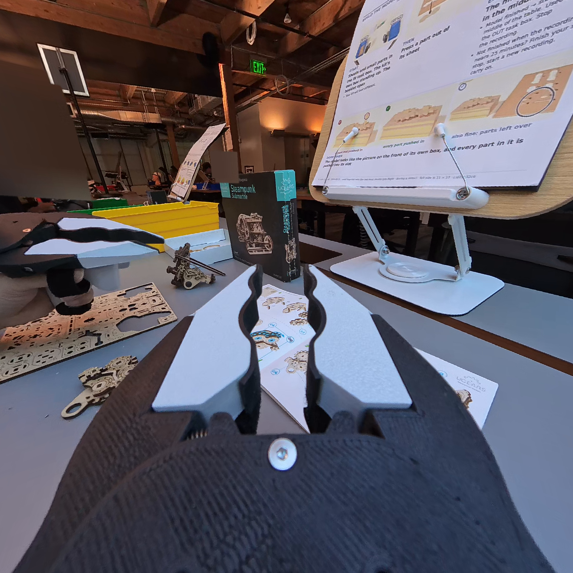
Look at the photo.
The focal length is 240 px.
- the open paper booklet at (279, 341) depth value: 10.0 inches
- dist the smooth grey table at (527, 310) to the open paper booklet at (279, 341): 12.0 inches
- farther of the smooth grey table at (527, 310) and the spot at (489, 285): the spot at (489, 285)
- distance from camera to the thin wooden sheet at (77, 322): 12.5 inches
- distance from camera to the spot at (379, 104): 12.7 inches
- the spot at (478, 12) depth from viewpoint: 9.4 inches
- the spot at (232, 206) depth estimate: 18.1 inches
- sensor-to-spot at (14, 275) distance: 8.1 inches
